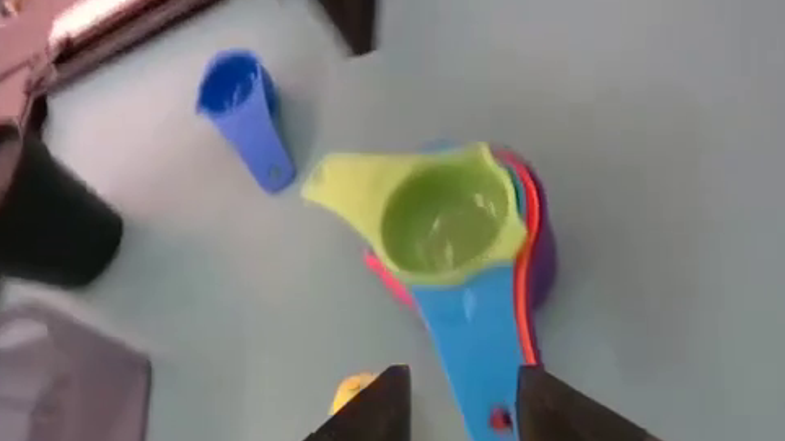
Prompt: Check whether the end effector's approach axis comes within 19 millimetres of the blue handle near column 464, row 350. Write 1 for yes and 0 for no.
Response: 0

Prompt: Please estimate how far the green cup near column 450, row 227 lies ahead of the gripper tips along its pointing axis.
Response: 154 millimetres

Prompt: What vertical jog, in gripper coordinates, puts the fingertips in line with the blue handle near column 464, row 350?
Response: 35 millimetres down

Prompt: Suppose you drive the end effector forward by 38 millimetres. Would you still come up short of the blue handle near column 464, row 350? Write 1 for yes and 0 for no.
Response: 1

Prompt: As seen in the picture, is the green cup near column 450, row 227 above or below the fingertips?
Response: above

